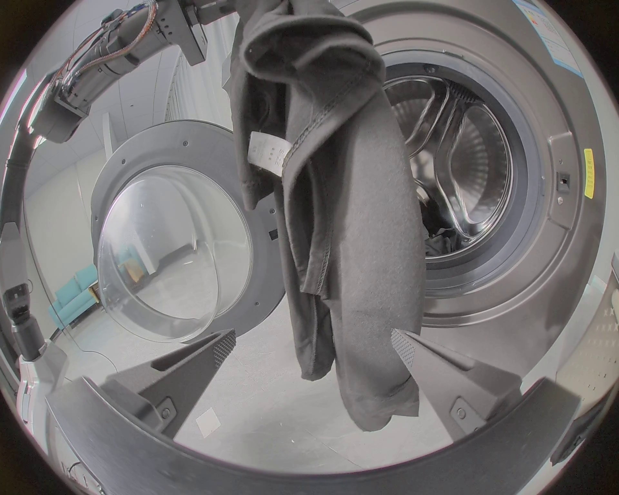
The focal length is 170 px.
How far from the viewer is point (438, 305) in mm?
215

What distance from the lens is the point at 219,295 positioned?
0.964ft

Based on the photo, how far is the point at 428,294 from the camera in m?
0.220

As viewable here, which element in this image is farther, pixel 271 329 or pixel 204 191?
pixel 271 329

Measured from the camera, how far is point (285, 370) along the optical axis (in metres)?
0.459

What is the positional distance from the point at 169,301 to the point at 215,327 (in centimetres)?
11.2

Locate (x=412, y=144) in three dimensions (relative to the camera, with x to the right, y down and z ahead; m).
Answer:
(0.260, -0.262, 0.346)

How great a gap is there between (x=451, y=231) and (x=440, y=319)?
0.707ft

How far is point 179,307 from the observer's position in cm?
28.3

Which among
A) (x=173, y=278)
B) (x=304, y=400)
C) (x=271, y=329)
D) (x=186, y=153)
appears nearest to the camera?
(x=186, y=153)

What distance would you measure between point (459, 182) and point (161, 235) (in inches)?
26.13

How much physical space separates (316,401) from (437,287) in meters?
0.417

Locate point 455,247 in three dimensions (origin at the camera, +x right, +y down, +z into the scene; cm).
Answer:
(33.6, 0.0, 31.6)

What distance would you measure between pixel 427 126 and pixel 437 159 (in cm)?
8.7

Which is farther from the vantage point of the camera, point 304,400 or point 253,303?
point 304,400

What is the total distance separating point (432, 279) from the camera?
21.6 centimetres

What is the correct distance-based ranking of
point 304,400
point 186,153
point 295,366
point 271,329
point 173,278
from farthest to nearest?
point 271,329
point 295,366
point 304,400
point 173,278
point 186,153

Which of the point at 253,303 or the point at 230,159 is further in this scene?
the point at 253,303

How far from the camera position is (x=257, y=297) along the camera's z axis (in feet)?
1.012

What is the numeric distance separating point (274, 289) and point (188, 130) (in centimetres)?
31.8

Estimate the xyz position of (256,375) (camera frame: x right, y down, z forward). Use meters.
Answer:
(-0.179, 0.426, 0.458)

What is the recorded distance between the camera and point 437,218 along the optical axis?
0.399m

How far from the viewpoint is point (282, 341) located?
1.893 ft
